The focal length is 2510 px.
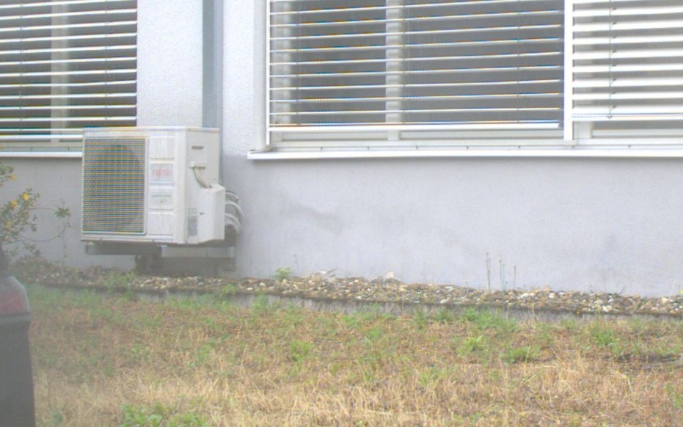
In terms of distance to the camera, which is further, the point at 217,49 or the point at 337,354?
the point at 217,49

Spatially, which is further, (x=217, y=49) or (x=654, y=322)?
(x=217, y=49)

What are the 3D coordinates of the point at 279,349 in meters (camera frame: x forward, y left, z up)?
(10.59, 0.26, -0.57)

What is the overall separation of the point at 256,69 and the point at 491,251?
6.37ft

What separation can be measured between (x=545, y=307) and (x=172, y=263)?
3.18m

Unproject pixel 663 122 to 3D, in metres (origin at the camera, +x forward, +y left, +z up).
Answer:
(12.15, -1.56, 0.44)

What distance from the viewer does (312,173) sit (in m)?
13.7

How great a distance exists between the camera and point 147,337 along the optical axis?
10.9 meters

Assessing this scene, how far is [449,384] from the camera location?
895 centimetres

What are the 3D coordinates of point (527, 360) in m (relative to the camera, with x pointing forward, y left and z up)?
(9.81, -0.73, -0.57)

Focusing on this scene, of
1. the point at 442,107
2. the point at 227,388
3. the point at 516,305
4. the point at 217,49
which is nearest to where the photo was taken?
the point at 227,388

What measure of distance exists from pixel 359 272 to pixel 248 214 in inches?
32.6

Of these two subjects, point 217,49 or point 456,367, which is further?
point 217,49

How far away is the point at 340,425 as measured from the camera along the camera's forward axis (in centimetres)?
757

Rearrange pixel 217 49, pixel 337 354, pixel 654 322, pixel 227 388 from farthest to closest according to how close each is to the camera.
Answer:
1. pixel 217 49
2. pixel 654 322
3. pixel 337 354
4. pixel 227 388

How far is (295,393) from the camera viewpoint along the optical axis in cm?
884

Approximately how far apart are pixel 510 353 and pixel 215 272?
4542 mm

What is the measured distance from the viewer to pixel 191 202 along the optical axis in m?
13.6

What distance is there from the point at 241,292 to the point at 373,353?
10.2 ft

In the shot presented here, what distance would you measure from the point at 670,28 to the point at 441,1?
151 cm

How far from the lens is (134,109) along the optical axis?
17.2 m

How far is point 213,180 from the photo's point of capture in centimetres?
1366

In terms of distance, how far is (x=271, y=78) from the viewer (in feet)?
45.8
